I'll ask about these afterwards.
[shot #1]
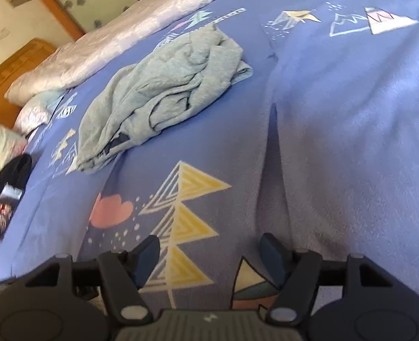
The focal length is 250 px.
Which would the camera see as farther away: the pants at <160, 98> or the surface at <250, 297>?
The pants at <160, 98>.
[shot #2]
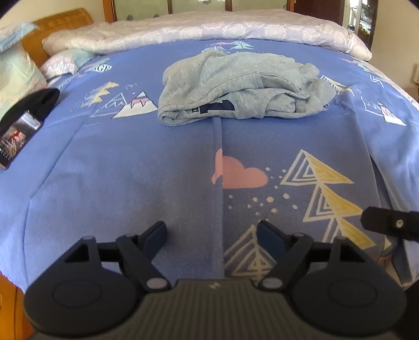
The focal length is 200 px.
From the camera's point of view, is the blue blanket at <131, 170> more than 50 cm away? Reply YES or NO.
NO.
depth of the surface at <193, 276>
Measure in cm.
12.9 cm.
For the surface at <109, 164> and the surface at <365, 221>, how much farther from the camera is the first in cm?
11.0 cm.
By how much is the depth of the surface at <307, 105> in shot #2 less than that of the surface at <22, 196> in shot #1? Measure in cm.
28.7 cm.
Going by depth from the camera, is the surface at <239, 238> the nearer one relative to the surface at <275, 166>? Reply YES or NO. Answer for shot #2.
YES.
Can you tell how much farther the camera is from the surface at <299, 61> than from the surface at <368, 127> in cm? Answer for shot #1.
10.5 cm.
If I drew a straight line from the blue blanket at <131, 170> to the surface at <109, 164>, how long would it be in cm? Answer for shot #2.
3.7 cm.
